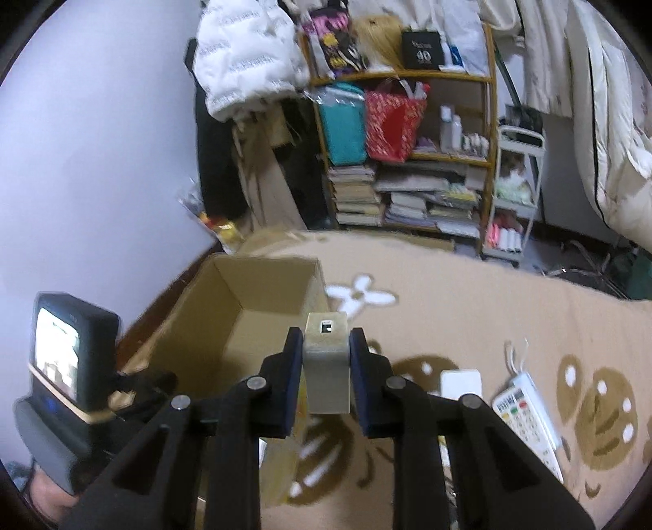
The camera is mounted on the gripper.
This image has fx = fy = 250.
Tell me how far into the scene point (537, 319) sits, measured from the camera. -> I'd estimate 26.9cm.
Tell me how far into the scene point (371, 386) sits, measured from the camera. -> I'd estimate 7.7cm.
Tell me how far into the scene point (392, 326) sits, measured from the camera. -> I'd estimate 31.6cm.
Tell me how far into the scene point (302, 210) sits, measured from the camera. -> I'd estimate 115.6cm.
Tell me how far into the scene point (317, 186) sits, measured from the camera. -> I'd estimate 112.8cm.
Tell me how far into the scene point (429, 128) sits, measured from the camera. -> I'd estimate 87.0cm.
